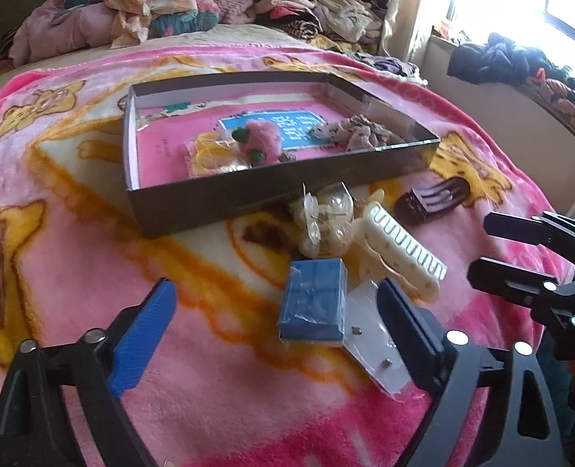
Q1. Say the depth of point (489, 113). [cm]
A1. 112.7 cm

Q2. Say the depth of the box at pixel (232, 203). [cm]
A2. 17.0 cm

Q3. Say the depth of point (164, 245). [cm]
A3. 15.6 cm

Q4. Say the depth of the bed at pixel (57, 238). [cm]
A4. 13.5 cm

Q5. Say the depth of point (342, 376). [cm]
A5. 12.7 cm

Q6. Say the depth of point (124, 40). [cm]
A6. 67.3 cm

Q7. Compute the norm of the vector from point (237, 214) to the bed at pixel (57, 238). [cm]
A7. 13.4 cm

